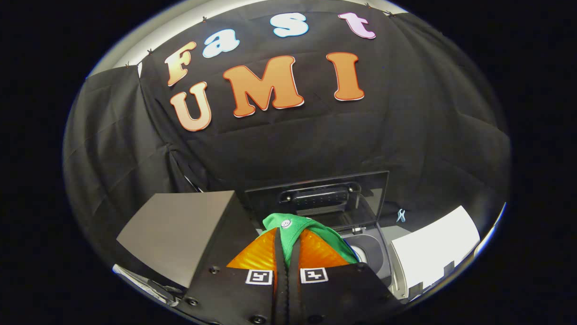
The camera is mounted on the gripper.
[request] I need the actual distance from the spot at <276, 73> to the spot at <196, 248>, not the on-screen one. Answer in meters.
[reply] 0.826 meters
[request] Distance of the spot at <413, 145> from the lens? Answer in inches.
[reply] 28.8 inches
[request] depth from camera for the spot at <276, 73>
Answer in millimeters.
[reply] 634 millimeters
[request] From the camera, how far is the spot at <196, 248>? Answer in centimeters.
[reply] 20.9 centimeters
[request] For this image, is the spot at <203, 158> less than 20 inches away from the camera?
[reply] no
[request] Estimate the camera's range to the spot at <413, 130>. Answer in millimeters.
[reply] 692 millimeters
